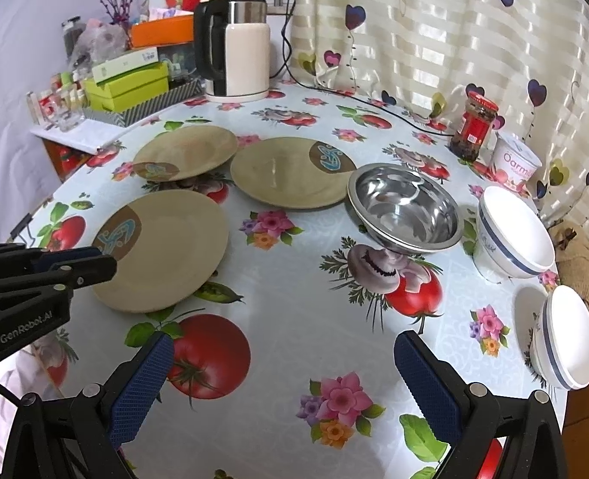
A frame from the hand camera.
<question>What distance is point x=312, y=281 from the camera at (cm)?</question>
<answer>22.4 cm, roughly.</answer>
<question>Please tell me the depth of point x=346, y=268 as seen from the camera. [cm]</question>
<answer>23.6 cm or so.</answer>
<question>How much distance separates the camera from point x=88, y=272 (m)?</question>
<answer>Roughly 0.129 m from the viewpoint.</answer>
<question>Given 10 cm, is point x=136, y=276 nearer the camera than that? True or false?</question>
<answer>False.</answer>
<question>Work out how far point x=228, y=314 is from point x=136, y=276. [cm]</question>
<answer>Around 9.6 cm, point to point.</answer>
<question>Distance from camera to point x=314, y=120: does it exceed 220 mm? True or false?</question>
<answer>True.</answer>
